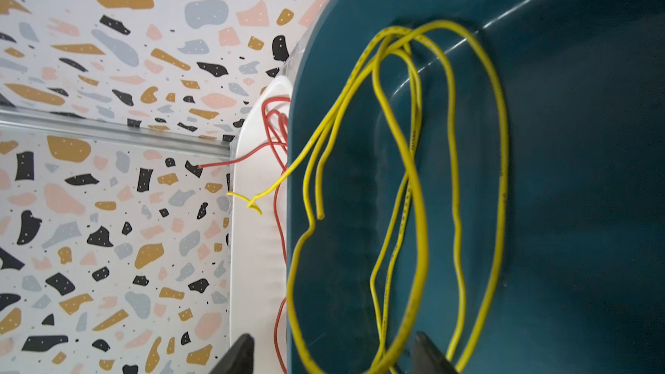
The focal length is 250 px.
(1) fingers to the blue tray at [585, 356] how far
Solution: 3.5 in
